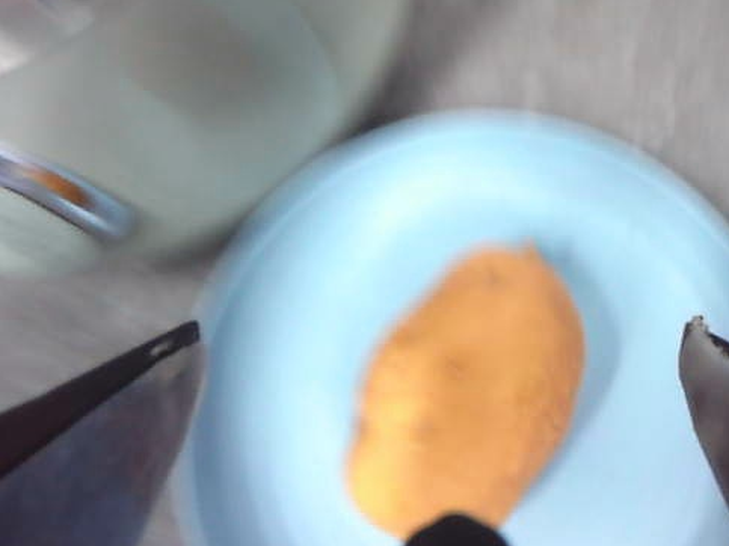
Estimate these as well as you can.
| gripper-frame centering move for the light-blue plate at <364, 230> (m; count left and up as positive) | [0.03, -0.03] |
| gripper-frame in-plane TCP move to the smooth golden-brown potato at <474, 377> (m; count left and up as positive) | [-0.01, -0.04] |
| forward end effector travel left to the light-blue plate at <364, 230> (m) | 0.13 |
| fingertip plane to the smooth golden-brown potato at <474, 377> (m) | 0.04 |
